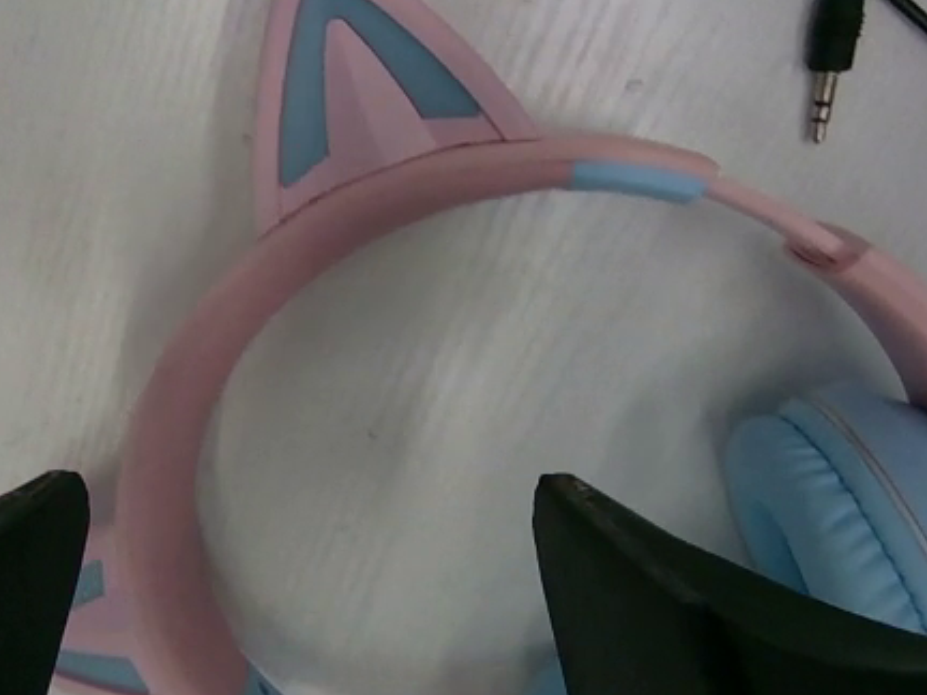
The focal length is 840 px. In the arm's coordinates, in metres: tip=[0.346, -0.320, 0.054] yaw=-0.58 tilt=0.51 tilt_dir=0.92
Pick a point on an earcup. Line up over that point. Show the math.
Earcup: at (865, 507)
Going straight down, the gripper lands at: (308, 386)
Error right in the picture ≈ 0.104 m
Error up in the picture ≈ -0.007 m
Picture right, in the arm's axes = (cos(yaw), sin(yaw)) = (cos(-0.58), sin(-0.58)) = (0.836, -0.548)
Picture up, in the arm's axes = (-sin(yaw), cos(yaw)) = (0.548, 0.836)
Move = error right · picture right + error up · picture up = 0.104 · (0.836, -0.548) + (-0.007) · (0.548, 0.836) = (0.083, -0.063) m
Target = tip + move = (0.346, -0.320) + (0.083, -0.063) = (0.429, -0.383) m
Length of the move = √(0.083² + (-0.063)²) = 0.104 m
Lined up to begin with (within 0.02 m)? 0.104 ≥ 0.02, so no
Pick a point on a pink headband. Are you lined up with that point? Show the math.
Pink headband: at (385, 164)
Going straight down, the gripper lands at: (308, 386)
Error right in the picture ≈ 0.015 m
Error up in the picture ≈ 0.053 m
Picture right, in the arm's axes = (cos(yaw), sin(yaw)) = (cos(-0.58), sin(-0.58)) = (0.836, -0.548)
Picture up, in the arm's axes = (-sin(yaw), cos(yaw)) = (0.548, 0.836)
Move = error right · picture right + error up · picture up = 0.015 · (0.836, -0.548) + 0.053 · (0.548, 0.836) = (0.042, 0.036) m
Target = tip + move = (0.346, -0.320) + (0.042, 0.036) = (0.388, -0.284) m
Length of the move = √(0.042² + 0.036²) = 0.055 m
Lined up (within 0.02 m)? 0.055 ≥ 0.02, so no
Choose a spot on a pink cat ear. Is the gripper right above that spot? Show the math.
Pink cat ear: at (370, 82)
Going straight down, the gripper lands at: (308, 386)
Error right in the picture ≈ 0.013 m
Error up in the picture ≈ 0.067 m
Picture right, in the arm's axes = (cos(yaw), sin(yaw)) = (cos(-0.58), sin(-0.58)) = (0.836, -0.548)
Picture up, in the arm's axes = (-sin(yaw), cos(yaw)) = (0.548, 0.836)
Move = error right · picture right + error up · picture up = 0.013 · (0.836, -0.548) + 0.067 · (0.548, 0.836) = (0.048, 0.049) m
Target = tip + move = (0.346, -0.320) + (0.048, 0.049) = (0.394, -0.271) m
Length of the move = √(0.048² + 0.049²) = 0.069 m
Lined up (within 0.02 m)? 0.069 ≥ 0.02, so no
